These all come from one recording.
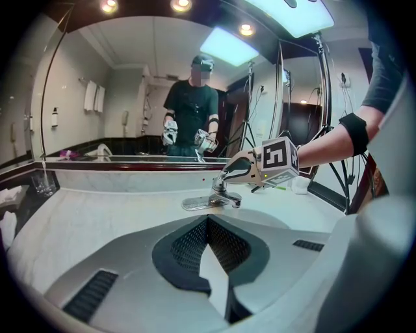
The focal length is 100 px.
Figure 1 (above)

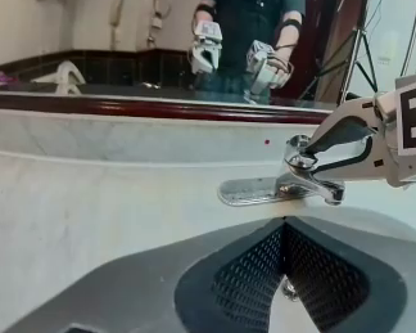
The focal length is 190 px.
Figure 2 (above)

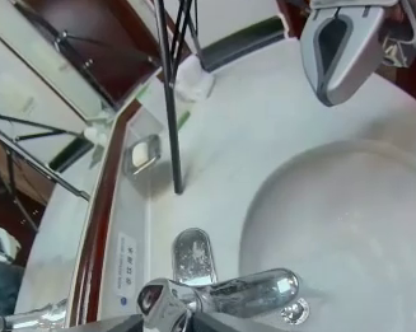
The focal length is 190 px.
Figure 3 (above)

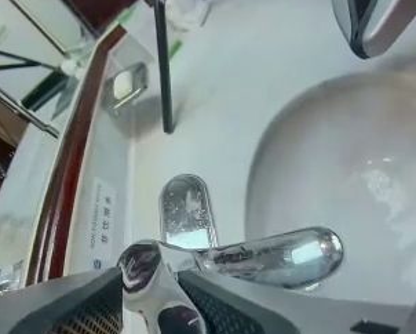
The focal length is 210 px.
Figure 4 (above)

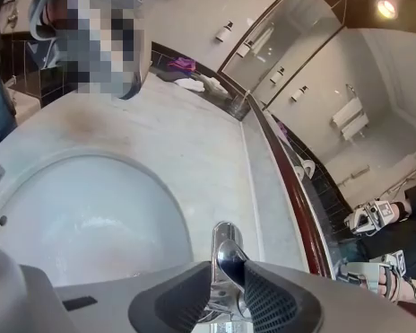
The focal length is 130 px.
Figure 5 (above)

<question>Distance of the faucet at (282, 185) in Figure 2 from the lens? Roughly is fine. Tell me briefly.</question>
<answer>I'd estimate 14 inches.</answer>
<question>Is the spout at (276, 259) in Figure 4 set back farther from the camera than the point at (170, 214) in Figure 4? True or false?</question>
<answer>False</answer>
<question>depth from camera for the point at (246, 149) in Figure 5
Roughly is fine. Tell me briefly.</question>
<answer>Around 21 inches.</answer>
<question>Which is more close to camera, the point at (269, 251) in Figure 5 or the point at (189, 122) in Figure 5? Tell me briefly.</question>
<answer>Looks like the point at (269, 251) in Figure 5.</answer>
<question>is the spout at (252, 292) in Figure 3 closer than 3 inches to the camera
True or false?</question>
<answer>False</answer>
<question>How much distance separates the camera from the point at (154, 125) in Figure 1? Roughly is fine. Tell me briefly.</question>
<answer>71 inches from the camera.</answer>
